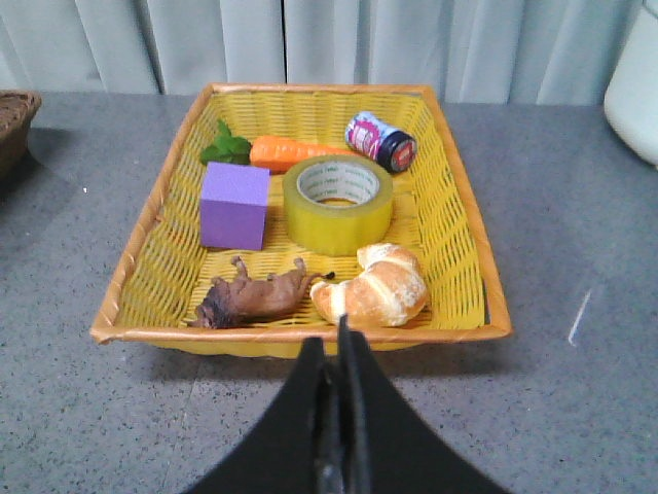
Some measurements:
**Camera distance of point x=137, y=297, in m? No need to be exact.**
0.39 meters.

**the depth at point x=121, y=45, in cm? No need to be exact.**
73 centimeters.

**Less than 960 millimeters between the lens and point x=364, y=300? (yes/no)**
Yes.

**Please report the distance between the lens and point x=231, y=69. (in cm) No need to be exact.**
75 centimeters.

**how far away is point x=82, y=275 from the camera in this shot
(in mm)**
478 millimeters.

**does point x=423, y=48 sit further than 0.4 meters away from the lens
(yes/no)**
Yes.

